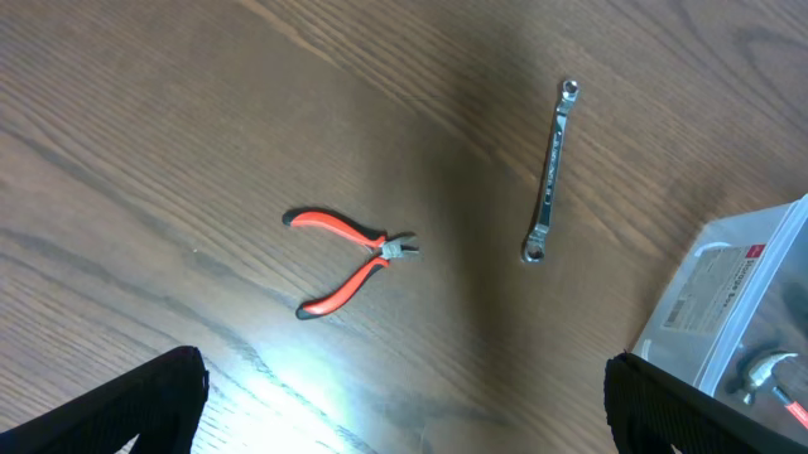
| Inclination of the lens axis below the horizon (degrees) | 81° |
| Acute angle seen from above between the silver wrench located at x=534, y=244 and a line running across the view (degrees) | 75° |
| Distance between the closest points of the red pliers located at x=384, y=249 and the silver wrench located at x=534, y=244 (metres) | 0.091 metres |
